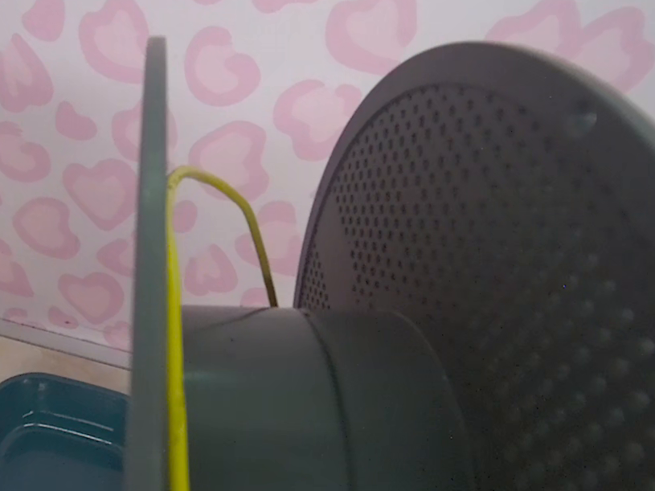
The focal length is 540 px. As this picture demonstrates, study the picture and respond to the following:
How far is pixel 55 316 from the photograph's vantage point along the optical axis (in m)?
0.552

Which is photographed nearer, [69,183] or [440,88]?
[440,88]

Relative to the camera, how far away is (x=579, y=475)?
0.092m

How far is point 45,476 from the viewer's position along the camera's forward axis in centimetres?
43.4

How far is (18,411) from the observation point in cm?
43.9

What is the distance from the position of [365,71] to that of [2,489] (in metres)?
0.440

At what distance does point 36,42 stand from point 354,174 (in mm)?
340

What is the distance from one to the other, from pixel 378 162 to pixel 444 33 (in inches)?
11.64

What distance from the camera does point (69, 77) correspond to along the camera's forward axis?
1.311ft

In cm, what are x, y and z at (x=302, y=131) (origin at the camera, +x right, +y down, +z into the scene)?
(-2.3, -8.4, 44.8)

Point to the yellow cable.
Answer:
(173, 445)

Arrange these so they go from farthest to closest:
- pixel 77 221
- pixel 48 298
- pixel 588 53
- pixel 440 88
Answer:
pixel 48 298 → pixel 77 221 → pixel 588 53 → pixel 440 88

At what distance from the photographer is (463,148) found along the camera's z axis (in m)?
0.120

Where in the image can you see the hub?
[290,487]

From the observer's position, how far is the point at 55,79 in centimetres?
39.8

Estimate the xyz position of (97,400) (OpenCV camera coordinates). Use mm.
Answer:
(-205, 134, 455)

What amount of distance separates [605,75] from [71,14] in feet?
1.217

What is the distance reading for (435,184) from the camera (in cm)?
12.7

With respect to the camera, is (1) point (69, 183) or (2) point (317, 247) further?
(1) point (69, 183)
